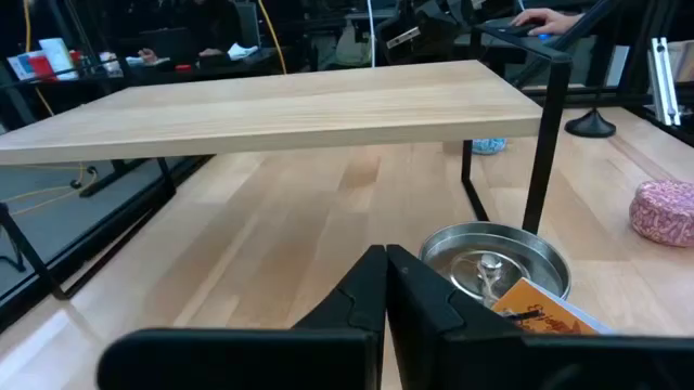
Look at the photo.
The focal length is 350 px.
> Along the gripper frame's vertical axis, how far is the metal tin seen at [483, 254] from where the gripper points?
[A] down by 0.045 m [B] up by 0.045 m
[A]
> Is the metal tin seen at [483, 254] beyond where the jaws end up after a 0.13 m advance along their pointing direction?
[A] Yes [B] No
[B]
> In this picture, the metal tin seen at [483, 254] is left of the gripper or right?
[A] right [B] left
[A]
